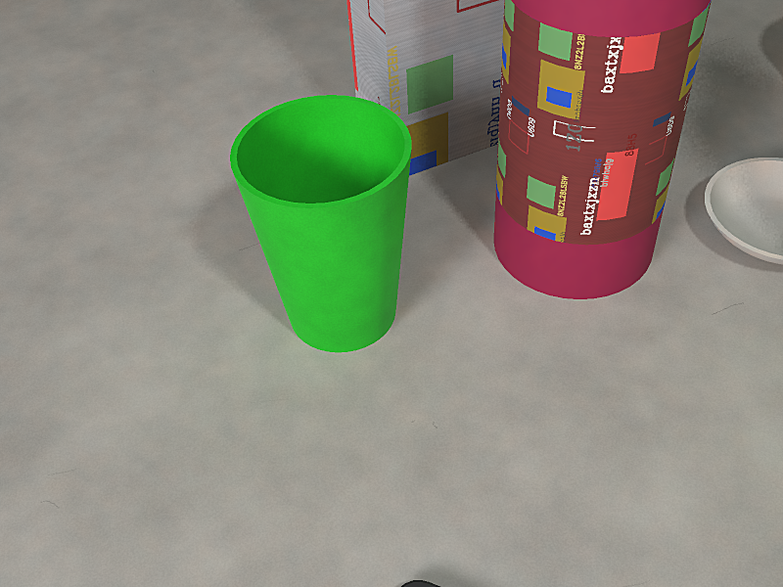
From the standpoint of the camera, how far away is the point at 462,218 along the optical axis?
51.8 cm

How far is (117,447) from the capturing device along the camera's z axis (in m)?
0.421

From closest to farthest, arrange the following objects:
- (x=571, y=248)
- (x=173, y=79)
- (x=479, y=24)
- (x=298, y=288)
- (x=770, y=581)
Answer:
(x=770, y=581) → (x=298, y=288) → (x=571, y=248) → (x=479, y=24) → (x=173, y=79)

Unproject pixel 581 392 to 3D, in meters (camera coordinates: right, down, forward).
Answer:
(0.092, 0.048, 0.429)

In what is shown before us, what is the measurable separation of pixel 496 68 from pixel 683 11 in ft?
0.572

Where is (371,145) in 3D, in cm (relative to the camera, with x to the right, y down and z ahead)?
(-1.0, -7.1, 42.8)

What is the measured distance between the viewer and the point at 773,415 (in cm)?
41.5

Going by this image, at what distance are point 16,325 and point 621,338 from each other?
0.319 metres

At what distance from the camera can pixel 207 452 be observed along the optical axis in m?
0.417

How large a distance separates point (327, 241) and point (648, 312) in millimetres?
181

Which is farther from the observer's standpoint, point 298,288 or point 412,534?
point 298,288

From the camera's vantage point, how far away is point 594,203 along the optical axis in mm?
422

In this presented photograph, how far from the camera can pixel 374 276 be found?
1.360 ft

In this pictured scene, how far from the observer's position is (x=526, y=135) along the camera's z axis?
1.355ft

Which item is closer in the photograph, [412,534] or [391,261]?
[412,534]

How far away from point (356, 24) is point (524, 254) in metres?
0.164

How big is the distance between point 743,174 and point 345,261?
0.837 ft

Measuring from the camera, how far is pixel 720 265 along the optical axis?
0.482m

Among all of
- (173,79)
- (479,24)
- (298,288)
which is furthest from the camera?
(173,79)

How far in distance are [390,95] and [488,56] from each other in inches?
2.50

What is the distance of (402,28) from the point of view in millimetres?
473

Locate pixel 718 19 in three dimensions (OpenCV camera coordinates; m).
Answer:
(0.239, -0.200, 0.651)

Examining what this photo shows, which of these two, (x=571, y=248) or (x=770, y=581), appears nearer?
(x=770, y=581)
